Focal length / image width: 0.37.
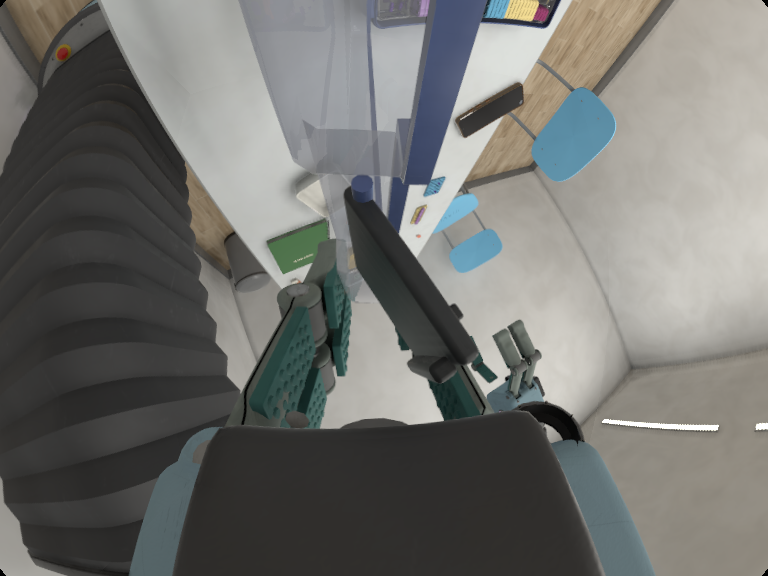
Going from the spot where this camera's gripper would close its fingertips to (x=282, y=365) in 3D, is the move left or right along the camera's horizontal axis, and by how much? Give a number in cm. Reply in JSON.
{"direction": "left", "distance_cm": 1.7}

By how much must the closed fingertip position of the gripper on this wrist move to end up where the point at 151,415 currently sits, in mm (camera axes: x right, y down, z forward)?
(-168, 93, 18)

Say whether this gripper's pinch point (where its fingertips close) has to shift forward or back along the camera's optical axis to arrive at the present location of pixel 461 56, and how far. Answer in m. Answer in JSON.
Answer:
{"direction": "back", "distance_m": 0.114}

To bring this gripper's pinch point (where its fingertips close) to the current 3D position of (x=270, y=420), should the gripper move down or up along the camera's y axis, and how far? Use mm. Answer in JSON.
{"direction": "down", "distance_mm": 26}

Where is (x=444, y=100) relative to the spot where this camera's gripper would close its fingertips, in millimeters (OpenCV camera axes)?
(13, -22, -109)

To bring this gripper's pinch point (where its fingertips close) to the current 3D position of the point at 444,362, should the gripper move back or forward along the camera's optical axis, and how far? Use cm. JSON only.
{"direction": "back", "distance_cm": 9.0}

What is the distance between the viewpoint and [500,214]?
258.3 centimetres

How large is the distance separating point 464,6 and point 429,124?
0.014 metres

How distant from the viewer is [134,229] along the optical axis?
0.713 feet

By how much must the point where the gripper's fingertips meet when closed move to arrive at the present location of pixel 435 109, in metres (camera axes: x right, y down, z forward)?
(0.012, -0.022, -0.108)

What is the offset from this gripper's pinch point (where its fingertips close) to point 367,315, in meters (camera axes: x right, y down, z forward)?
(-0.118, 0.205, 2.034)

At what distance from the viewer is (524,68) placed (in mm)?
383

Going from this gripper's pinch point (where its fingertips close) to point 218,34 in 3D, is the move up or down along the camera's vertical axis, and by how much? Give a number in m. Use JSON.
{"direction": "up", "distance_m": 0.256}

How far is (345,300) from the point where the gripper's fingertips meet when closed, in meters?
0.012

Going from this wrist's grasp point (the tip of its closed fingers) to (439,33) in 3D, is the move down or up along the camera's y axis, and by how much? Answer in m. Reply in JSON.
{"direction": "up", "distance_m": 0.024}

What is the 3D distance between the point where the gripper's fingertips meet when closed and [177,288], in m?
0.288

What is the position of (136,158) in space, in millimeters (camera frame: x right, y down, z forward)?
(-308, -161, 236)

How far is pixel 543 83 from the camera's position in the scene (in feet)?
4.755
